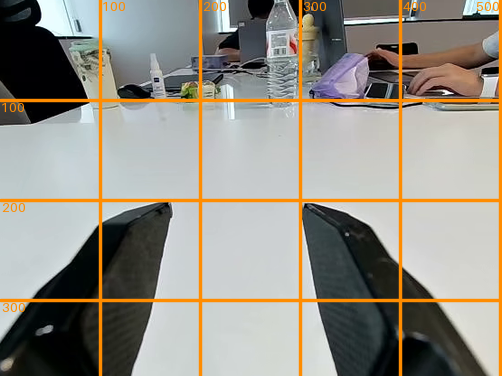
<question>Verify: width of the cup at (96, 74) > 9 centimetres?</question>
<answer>No</answer>
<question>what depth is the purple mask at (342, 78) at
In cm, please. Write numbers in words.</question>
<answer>Sixty-three centimetres</answer>
